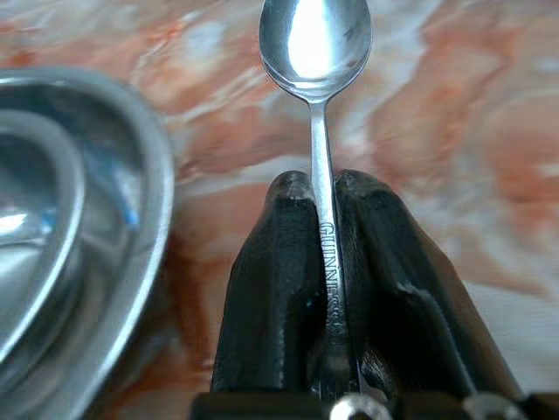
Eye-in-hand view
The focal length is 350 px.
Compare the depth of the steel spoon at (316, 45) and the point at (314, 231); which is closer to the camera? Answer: the point at (314, 231)
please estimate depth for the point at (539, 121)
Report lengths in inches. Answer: roughly 5.6in
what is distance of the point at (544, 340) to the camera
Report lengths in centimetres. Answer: roughly 9.1cm
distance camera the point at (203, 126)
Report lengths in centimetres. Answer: roughly 17.7cm
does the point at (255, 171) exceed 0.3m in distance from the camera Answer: no
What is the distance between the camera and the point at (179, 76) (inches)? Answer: roughly 8.4in
